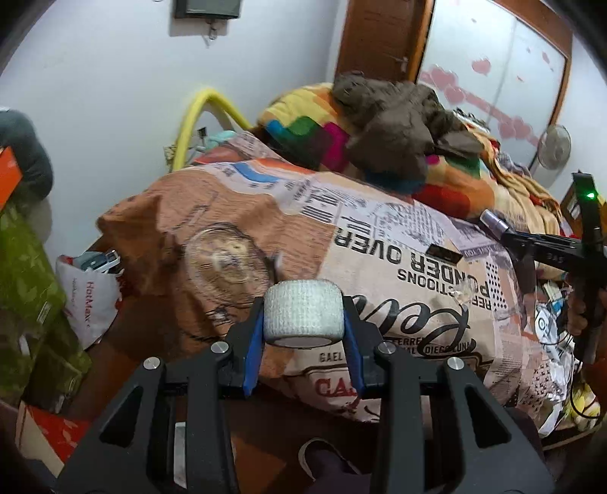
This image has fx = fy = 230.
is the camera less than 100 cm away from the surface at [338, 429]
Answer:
Yes.
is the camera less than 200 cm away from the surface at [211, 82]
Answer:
Yes.
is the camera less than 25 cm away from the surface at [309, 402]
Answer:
No.
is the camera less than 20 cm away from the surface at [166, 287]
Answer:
No.
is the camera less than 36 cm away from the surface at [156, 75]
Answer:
No.
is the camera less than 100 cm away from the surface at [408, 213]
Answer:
Yes.
